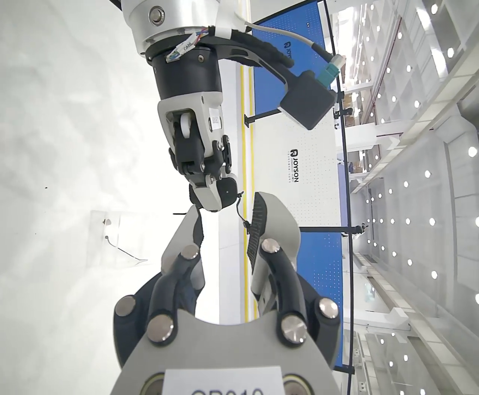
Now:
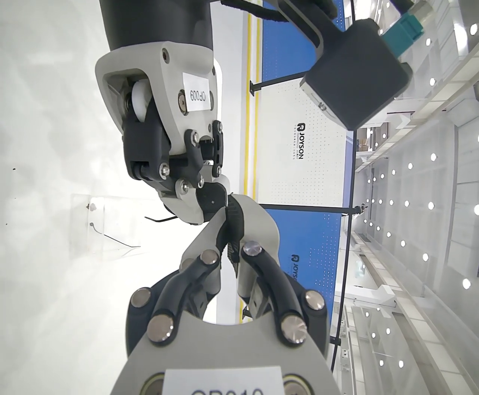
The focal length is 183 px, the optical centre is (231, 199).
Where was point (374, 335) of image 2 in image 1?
[391, 363]
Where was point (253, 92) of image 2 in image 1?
[247, 124]
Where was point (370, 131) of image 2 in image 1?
[363, 154]
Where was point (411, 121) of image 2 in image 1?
[401, 141]
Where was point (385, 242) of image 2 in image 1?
[391, 262]
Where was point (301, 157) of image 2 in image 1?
[296, 180]
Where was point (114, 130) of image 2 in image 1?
[129, 157]
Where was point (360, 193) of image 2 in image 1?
[360, 213]
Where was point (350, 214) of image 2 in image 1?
[350, 233]
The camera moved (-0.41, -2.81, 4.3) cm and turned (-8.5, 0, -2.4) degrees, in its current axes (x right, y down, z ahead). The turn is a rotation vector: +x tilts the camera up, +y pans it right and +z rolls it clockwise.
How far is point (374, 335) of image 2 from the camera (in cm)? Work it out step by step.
Same point in image 1: (391, 363)
Lens distortion: too large to triangulate
Depth by eye ≈ 491.9 cm
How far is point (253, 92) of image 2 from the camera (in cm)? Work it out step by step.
Same point in image 1: (247, 124)
Lens distortion: small
With the camera's turn undone = (247, 124) rotated by (8.5, 0, 2.4) degrees = (252, 91)
Parallax in x = 252 - 253 = -1 px, too small to triangulate
Depth by eye ≈ 197.7 cm
